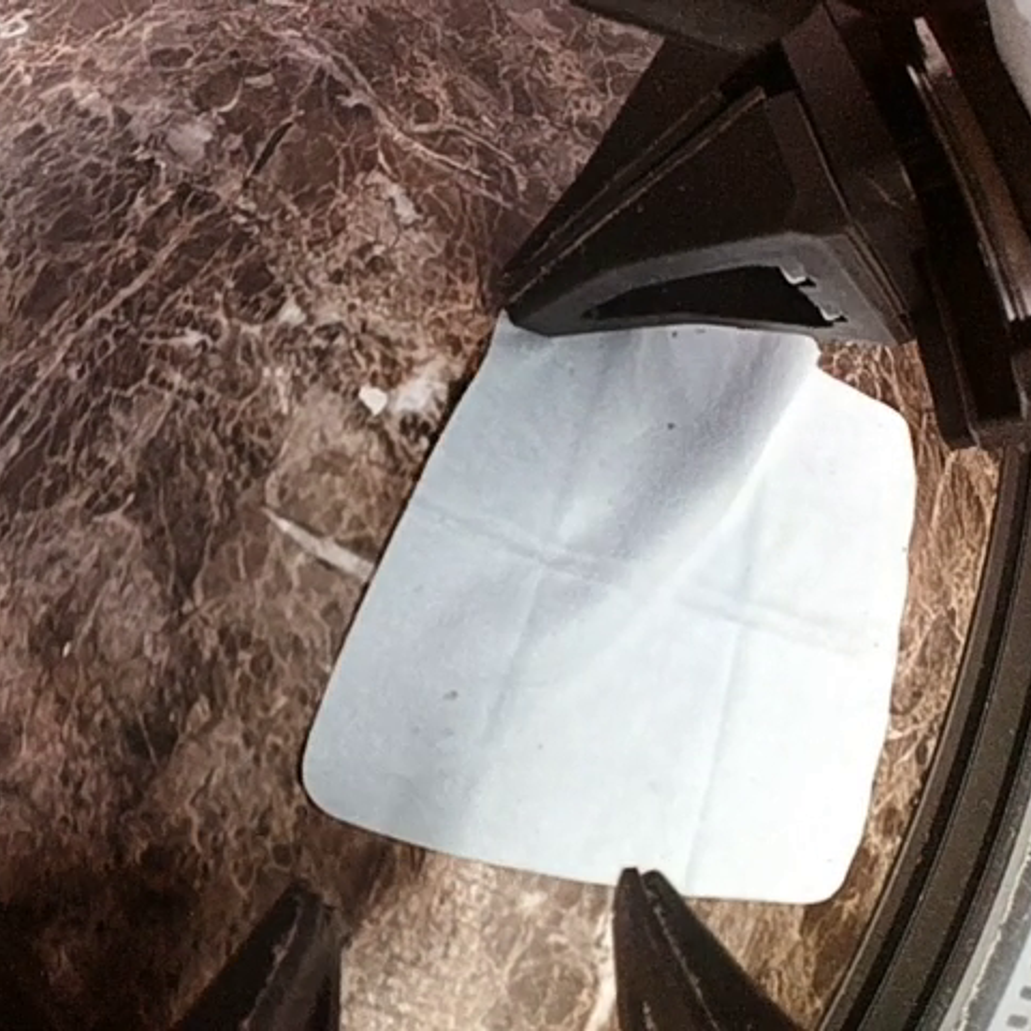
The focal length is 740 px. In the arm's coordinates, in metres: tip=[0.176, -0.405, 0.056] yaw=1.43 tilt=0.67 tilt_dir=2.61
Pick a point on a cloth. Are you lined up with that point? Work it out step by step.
Cloth: at (630, 623)
Going straight down, the gripper lands at: (414, 842)
Gap right in the picture ≈ 0.047 m
Gap up in the picture ≈ 0.042 m
Picture right, in the arm's axes = (cos(yaw), sin(yaw)) = (cos(1.43), sin(1.43)) = (0.140, 0.990)
Picture up, in the arm's axes = (-sin(yaw), cos(yaw)) = (-0.990, 0.140)
Move = gap right × picture right + gap up × picture up = 0.047 × (0.140, 0.990) + 0.042 × (-0.990, 0.140) = (-0.035, 0.052) m
Target = tip + move = (0.176, -0.405) + (-0.035, 0.052) = (0.141, -0.353) m
Length of the move = √((-0.035)² + 0.052²) = 0.063 m
Lined up (within 0.02 m)? 0.063 ≥ 0.02, so no
